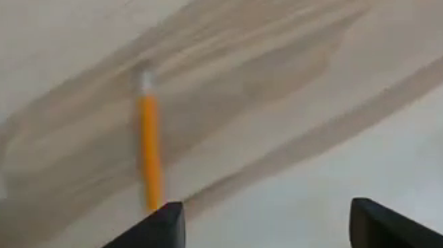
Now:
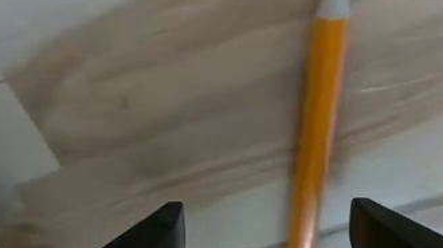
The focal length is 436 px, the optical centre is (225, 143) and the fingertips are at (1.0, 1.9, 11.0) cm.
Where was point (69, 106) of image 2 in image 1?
[13, 156]
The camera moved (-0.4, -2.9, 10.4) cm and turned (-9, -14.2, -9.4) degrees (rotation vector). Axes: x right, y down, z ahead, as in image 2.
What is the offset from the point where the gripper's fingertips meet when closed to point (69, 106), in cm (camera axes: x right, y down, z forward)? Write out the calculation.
In image 1: (13, 156)
Lens distortion: small
Without the rotation = (13, 156) rotated by (9, 14.2, 9.4) degrees = (138, 65)
Shift in x = 138 - 69 = 69 px
Pixels from centre = 138 - 225 = -87 px
Depth = (focal length * move right - pixels from centre * move ahead) / shift = (436 * (-0.4) - (-87) * 10.4) / 69 = (-174.4 - (-904.8)) / 69 = 730.4 / 69 = 10.6 cm
Right of the camera = (x - centre x) * depth / focal length = (69 - 225) * 10.6 / 436 = -3.8 cm
Down from the camera = (y - centre y) * depth / focal length = (106 - 143) * 10.6 / 436 = -0.9 cm
Offset = (right, down, depth) - fingertips = (-3.8, -0.9, 10.6) - (1.0, 1.9, 11.0) = (-4.8, -2.8, -0.4) cm
Between the fingers? no
